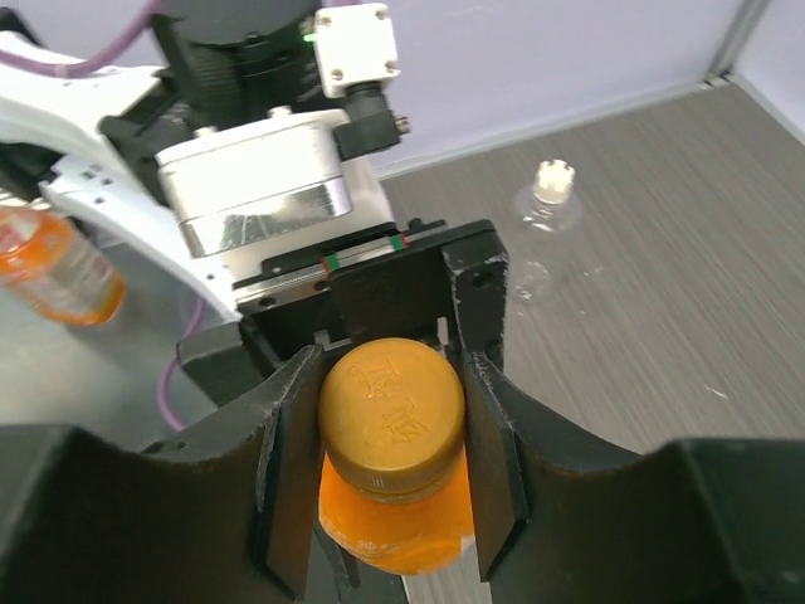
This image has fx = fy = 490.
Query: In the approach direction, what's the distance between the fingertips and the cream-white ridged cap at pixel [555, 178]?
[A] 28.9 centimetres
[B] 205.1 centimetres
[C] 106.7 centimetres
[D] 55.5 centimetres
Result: A
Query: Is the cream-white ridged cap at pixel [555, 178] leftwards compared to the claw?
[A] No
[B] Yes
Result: A
